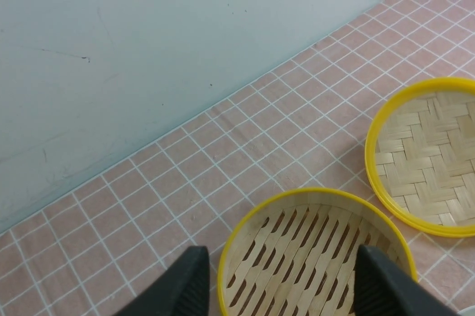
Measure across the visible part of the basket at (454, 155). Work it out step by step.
True size ≈ 22.7 cm
Edges: (453, 77), (453, 236)
Apparent size = 236 − 77 = 159 px
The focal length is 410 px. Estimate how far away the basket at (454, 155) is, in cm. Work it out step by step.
Distance = focal length × true size ÷ apparent size = 410 × 22.7 ÷ 159 = 58.5 cm
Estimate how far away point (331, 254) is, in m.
0.51
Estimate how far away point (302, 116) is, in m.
0.68
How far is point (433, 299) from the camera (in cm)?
8.6
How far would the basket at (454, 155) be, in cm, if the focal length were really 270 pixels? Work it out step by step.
Distance = focal length × true size ÷ apparent size = 270 × 22.7 ÷ 159 = 38.5 cm
